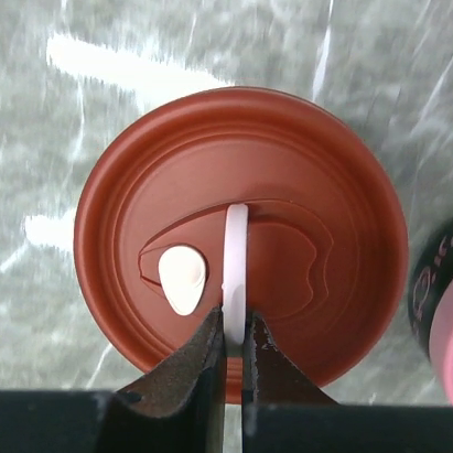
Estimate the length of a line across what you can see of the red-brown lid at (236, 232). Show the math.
Actual size ≈ 10.7 cm
Edge pixels: (76, 220), (406, 245)
Apparent size = √((406 − 76)² + (245 − 220)²) = 331 px
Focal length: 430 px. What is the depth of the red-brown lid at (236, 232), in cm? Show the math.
Distance = focal length × actual size ÷ apparent size = 430 × 10.7 ÷ 331 = 13.9 cm
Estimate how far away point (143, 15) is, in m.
0.211
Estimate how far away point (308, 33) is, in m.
0.214
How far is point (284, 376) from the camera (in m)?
0.088
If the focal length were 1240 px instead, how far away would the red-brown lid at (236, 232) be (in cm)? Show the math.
Distance = focal length × actual size ÷ apparent size = 1240 × 10.7 ÷ 331 = 40.1 cm
